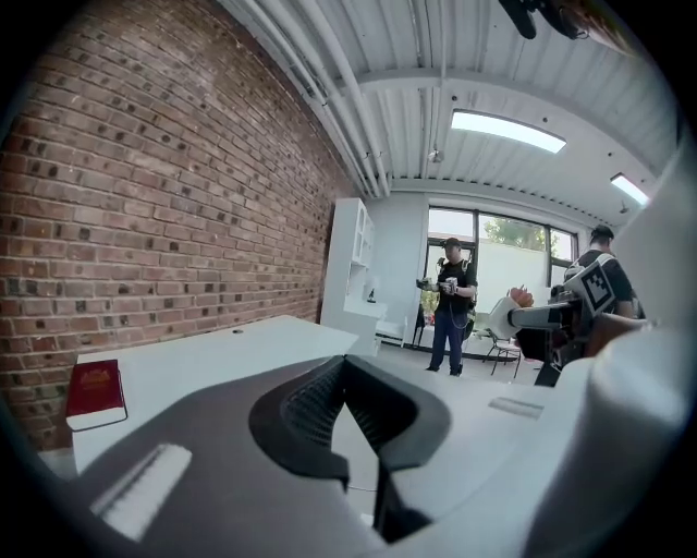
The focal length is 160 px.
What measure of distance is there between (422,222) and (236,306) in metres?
2.840

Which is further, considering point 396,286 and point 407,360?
point 396,286

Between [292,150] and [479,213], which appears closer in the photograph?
[292,150]

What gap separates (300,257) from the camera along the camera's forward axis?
4.363ft

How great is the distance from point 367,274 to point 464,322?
1.571 meters

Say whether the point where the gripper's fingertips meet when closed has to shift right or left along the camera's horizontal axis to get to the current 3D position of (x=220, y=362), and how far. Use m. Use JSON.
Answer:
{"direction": "left", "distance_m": 0.474}

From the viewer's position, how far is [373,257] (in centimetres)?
277.3

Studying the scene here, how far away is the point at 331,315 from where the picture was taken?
1646 millimetres

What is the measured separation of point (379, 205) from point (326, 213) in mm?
1555

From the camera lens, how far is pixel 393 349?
2530 mm

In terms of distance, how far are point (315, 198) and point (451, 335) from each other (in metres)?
1.998

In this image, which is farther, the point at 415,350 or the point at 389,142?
the point at 415,350

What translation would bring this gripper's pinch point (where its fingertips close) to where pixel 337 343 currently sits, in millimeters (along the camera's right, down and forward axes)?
(-58, 321, 762)

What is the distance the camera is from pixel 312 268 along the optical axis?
5.019ft

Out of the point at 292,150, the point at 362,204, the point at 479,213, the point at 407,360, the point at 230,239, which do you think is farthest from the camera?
the point at 479,213

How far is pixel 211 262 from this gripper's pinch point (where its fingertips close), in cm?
85.1

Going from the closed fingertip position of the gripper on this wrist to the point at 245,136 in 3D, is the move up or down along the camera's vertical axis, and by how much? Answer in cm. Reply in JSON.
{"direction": "up", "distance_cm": 81.5}

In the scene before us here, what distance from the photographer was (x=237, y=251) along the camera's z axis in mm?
785

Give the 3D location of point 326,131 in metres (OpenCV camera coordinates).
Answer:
(-0.202, -1.486, 1.347)

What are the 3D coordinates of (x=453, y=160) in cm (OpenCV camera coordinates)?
(159.9, -172.6, 188.1)

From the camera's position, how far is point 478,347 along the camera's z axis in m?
2.303

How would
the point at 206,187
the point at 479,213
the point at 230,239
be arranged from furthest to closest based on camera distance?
the point at 479,213 → the point at 230,239 → the point at 206,187

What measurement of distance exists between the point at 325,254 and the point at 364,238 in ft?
1.814

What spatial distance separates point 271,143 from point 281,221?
52.7 cm

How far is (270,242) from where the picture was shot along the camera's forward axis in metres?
1.003

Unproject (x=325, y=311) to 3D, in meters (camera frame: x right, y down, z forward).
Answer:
(-0.217, 0.359, 1.671)

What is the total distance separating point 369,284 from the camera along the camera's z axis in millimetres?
2392
